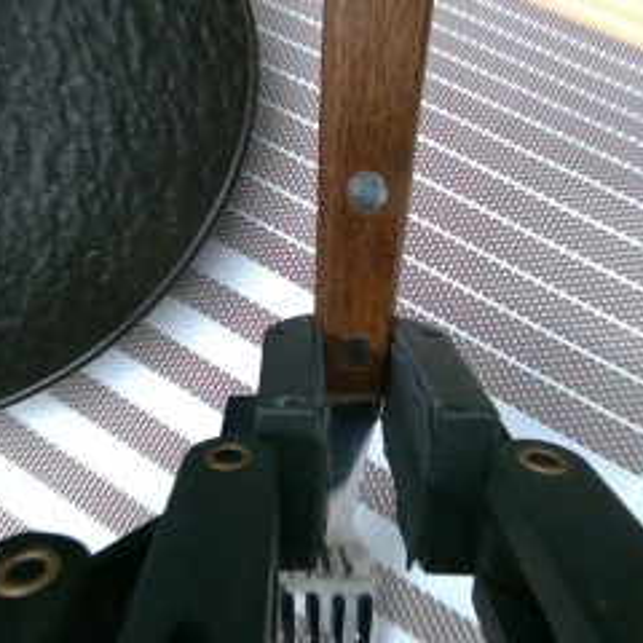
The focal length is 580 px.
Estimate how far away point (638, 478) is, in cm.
16.1
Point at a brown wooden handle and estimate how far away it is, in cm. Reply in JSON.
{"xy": [376, 30], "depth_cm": 7.1}
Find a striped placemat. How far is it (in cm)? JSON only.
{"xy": [596, 151], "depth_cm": 18.9}
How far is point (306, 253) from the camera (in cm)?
18.6
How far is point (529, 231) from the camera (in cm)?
18.2
